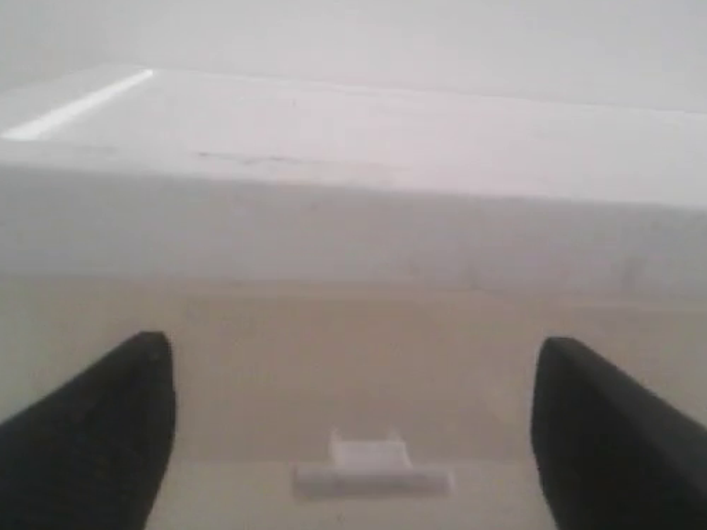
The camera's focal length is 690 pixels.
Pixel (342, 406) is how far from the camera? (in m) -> 0.155 m
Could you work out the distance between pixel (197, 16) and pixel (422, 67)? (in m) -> 0.107 m
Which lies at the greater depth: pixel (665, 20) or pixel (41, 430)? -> Pixel (665, 20)
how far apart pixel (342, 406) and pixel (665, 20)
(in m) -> 0.281 m
